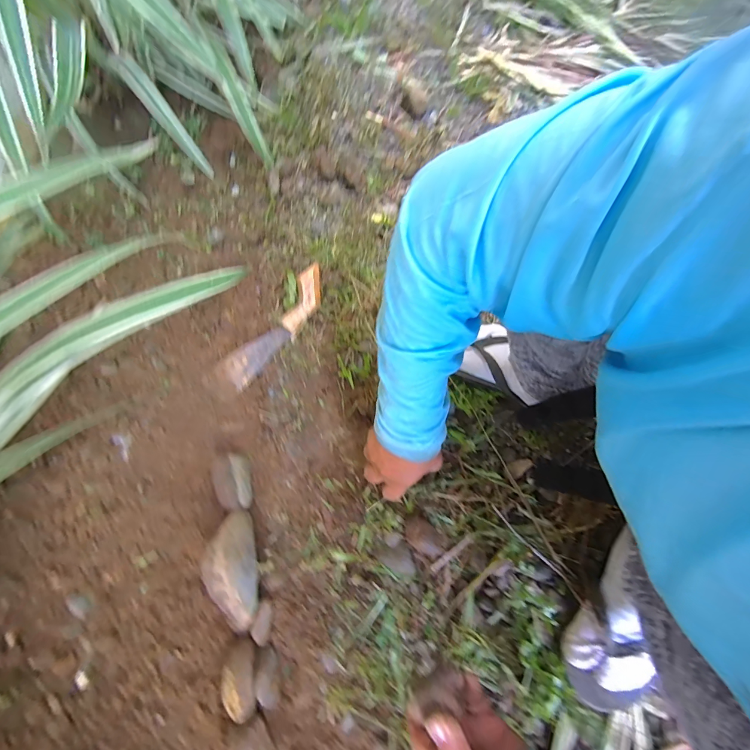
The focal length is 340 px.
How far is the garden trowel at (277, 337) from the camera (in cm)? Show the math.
Opposite edges: (320, 272), (222, 382)
True size ~ 25.3 cm
Size in the image = sqrt((320 - 222)**2 + (382 - 272)**2) = 147 px
Depth = focal length * true size / size in the image = 340 * 25.3 / 147 = 58.5 cm
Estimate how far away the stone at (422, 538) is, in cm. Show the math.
Opposite edges: (406, 519), (440, 555)
True size ~ 6.9 cm
Size in the image = sqrt((440 - 406)**2 + (555 - 519)**2) = 50 px
Depth = focal length * true size / size in the image = 340 * 6.9 / 50 = 46.9 cm
